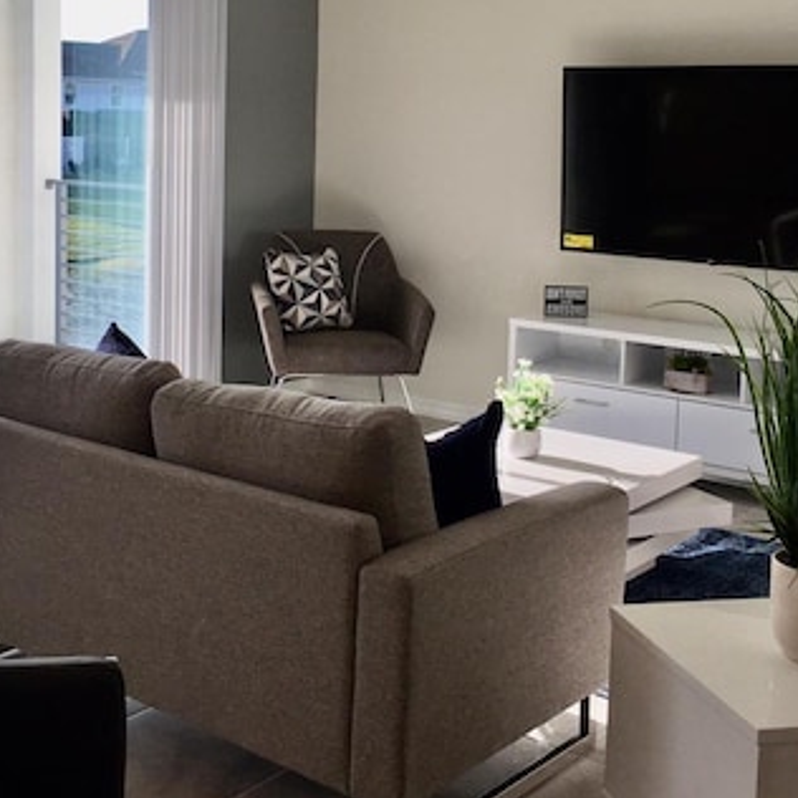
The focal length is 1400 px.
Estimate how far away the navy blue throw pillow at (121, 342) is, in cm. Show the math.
Opposite edges: (95, 347), (145, 354)
Real size ≈ 12.1 cm
Apparent size = √((145 − 95)² + (354 − 347)²) = 50 px
Distance = focal length × real size / apparent size = 1400 × 12.1 / 50 = 338.8 cm
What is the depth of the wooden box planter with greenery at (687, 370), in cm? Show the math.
Opposite edges: (664, 373), (711, 373)
Real size ≈ 18.1 cm
Apparent size = 711 − 664 = 47 px
Distance = focal length × real size / apparent size = 1400 × 18.1 / 47 = 539.1 cm
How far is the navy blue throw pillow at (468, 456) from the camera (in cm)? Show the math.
Opposite edges: (491, 401), (490, 511)
Real size ≈ 21.7 cm
Apparent size = √((491 − 490)² + (511 − 401)²) = 110 px
Distance = focal length × real size / apparent size = 1400 × 21.7 / 110 = 276.2 cm
